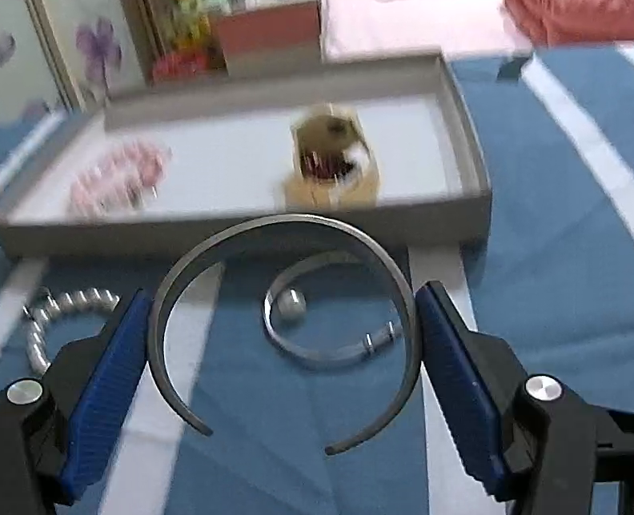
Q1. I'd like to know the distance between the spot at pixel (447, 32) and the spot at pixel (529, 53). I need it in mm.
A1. It comes to 972mm.

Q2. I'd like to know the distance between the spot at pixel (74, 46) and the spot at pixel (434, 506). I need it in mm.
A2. It comes to 1834mm.

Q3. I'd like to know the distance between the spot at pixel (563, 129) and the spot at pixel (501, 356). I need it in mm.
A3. It comes to 295mm.

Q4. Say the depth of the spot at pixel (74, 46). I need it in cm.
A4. Roughly 151.2cm.

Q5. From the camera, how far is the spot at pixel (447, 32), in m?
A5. The camera is 1.275m from the spot at pixel (447, 32).

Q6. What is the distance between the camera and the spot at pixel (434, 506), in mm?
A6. Roughly 163mm from the viewpoint.

